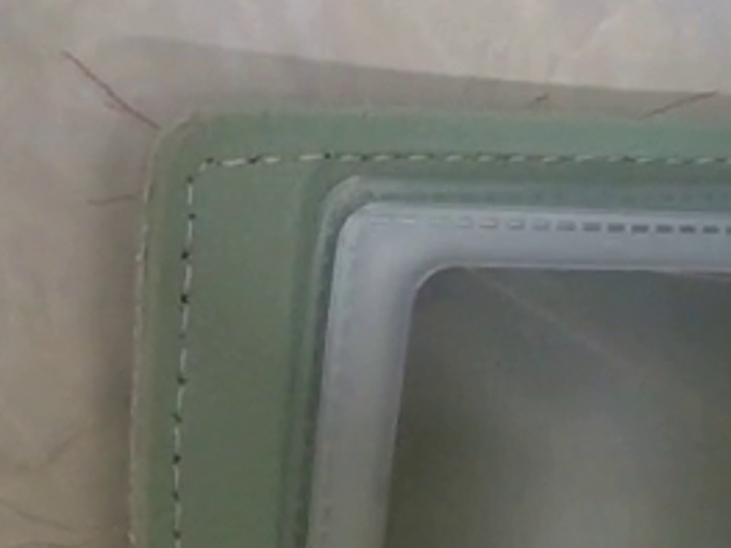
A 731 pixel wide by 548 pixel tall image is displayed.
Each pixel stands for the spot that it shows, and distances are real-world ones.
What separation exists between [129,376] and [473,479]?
0.029m

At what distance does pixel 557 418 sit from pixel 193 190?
0.116ft

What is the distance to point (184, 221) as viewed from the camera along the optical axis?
0.254 feet

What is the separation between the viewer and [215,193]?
7.8cm

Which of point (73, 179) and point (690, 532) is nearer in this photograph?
point (73, 179)

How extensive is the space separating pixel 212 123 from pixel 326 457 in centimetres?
2.6

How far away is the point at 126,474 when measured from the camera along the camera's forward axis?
0.082 meters

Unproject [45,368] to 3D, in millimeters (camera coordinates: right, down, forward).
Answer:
(-23, 7, 78)

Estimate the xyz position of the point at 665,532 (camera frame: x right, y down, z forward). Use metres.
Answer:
(0.026, 0.023, 0.097)

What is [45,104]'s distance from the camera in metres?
0.074

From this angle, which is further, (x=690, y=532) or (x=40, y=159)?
(x=690, y=532)

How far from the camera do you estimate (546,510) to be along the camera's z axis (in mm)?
92

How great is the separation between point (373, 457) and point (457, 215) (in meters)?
0.020

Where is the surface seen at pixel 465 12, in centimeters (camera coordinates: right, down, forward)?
(0.7, -2.0, 8.6)

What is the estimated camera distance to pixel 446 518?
0.291 ft

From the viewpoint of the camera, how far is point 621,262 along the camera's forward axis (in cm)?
8.9

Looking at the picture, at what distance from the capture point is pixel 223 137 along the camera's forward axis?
7.9 centimetres

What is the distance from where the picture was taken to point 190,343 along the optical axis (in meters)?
0.078

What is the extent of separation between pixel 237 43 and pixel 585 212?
1.17 inches

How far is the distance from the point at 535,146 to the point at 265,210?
0.022 meters
